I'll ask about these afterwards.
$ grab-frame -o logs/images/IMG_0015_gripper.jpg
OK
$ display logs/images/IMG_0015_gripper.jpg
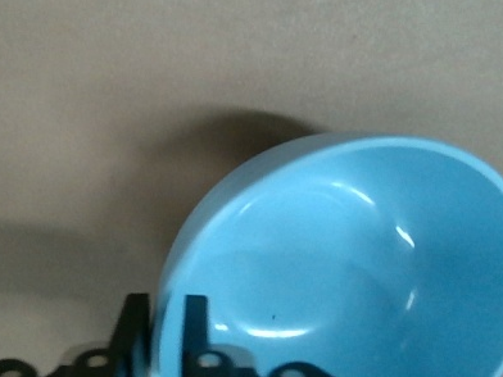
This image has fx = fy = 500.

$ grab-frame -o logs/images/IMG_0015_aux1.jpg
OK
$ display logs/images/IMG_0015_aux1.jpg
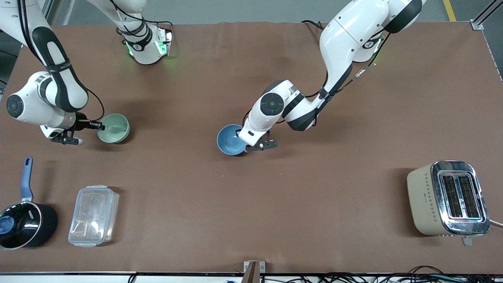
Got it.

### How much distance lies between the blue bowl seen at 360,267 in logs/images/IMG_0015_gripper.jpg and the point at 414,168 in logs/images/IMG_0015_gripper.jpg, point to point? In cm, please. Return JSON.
{"result_cm": 5.0}

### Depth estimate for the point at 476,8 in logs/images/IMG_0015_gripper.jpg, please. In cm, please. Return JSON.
{"result_cm": 19.8}

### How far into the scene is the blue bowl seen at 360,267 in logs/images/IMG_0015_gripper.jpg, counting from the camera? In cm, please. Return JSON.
{"result_cm": 20.7}

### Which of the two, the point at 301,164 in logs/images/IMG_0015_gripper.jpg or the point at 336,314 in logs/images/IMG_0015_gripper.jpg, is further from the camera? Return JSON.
{"result": "point at 336,314 in logs/images/IMG_0015_gripper.jpg"}

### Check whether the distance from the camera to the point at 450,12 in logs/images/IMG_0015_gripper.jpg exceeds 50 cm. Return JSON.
{"result": false}

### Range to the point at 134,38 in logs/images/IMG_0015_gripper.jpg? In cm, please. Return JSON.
{"result_cm": 16.1}

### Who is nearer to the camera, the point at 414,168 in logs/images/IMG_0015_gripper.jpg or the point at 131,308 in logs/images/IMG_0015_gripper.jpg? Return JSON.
{"result": "point at 131,308 in logs/images/IMG_0015_gripper.jpg"}

